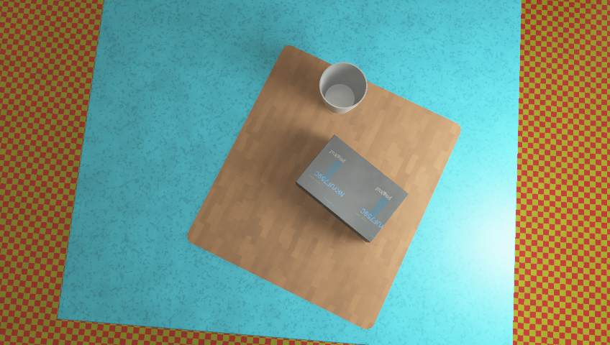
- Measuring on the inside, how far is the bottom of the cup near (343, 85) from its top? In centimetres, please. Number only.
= 9.3
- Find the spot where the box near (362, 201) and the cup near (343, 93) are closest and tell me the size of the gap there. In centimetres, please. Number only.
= 5.1
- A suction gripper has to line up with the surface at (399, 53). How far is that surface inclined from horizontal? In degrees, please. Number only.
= 0
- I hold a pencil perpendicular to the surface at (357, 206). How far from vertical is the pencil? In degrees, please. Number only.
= 0
